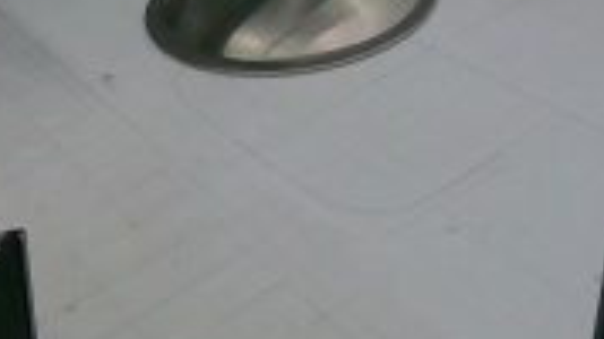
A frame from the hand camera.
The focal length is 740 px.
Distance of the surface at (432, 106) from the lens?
Approximately 30.3cm
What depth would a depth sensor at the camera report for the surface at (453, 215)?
Approximately 25.4cm
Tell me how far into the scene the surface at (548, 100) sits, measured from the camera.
Approximately 30.0cm
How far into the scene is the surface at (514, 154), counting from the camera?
Approximately 27.6cm
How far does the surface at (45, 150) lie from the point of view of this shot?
Approximately 30.3cm
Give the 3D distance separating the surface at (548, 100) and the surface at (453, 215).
Approximately 7.7cm
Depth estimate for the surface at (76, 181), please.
Approximately 28.6cm
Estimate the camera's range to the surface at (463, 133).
Approximately 28.8cm
